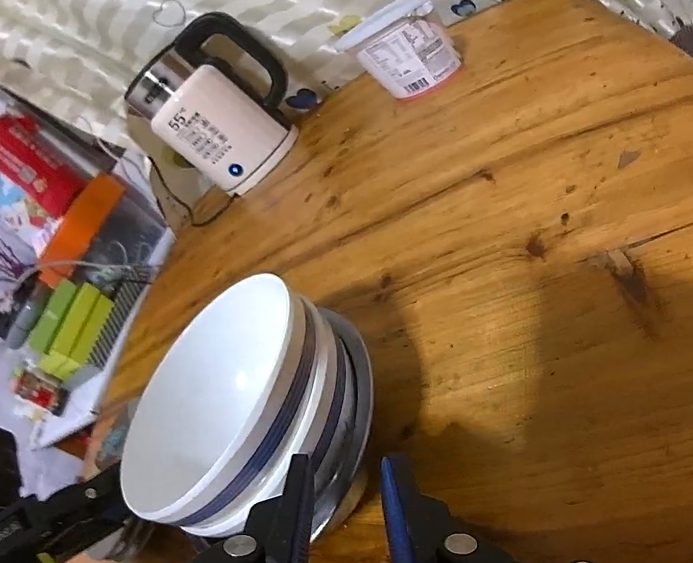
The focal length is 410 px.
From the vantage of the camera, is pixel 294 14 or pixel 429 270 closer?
pixel 429 270

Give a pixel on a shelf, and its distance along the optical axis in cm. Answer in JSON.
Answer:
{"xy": [100, 378], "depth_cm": 61.5}

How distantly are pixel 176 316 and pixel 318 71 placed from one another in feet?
1.413

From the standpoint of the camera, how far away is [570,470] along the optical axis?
0.113 m

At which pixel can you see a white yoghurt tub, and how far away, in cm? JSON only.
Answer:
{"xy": [408, 62], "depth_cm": 35.6}

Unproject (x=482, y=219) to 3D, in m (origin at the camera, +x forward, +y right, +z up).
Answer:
(0.220, 0.076, 0.037)

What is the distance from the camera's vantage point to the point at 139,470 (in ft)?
0.492

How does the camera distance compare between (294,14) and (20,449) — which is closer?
(294,14)

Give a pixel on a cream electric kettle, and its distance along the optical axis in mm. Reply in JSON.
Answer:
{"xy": [215, 128], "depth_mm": 510}

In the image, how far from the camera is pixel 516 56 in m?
0.322

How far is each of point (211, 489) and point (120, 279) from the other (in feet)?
2.495

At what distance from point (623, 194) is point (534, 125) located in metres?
0.097

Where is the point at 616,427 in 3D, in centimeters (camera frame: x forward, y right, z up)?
(11.1, 9.4, -4.5)

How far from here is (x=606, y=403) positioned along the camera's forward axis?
11.9 cm

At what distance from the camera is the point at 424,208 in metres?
0.261

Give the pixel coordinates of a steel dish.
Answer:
(348, 479)

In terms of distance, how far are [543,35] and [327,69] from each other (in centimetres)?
36.3

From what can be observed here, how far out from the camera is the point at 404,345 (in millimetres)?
201

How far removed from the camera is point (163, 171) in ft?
2.336

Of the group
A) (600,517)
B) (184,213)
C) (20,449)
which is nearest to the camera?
(600,517)

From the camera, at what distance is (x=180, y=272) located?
1.858 ft
